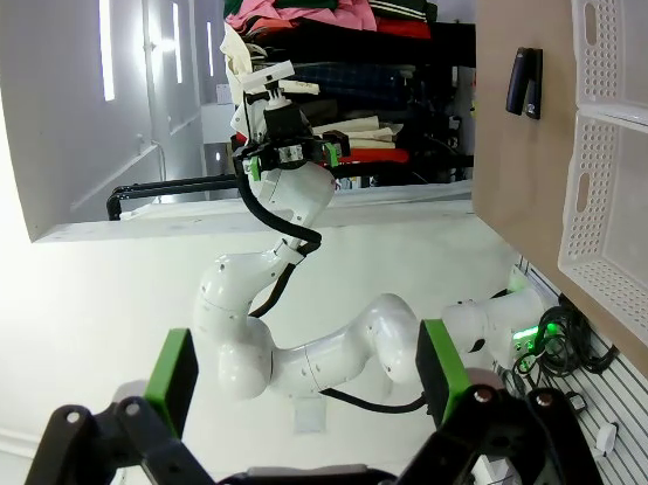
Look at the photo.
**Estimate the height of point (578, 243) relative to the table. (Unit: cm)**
4.9 centimeters.

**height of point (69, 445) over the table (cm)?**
49.6 centimeters.

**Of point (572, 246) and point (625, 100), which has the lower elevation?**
Point (625, 100).

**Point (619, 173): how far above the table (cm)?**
0.0 centimeters.

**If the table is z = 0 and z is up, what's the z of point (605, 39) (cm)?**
3.5 centimeters.

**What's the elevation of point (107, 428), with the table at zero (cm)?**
49.0 centimeters.

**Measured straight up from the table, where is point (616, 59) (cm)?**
1.5 centimeters.

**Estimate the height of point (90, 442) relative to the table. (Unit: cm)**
49.4 centimeters.

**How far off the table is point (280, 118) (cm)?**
42.9 centimeters.

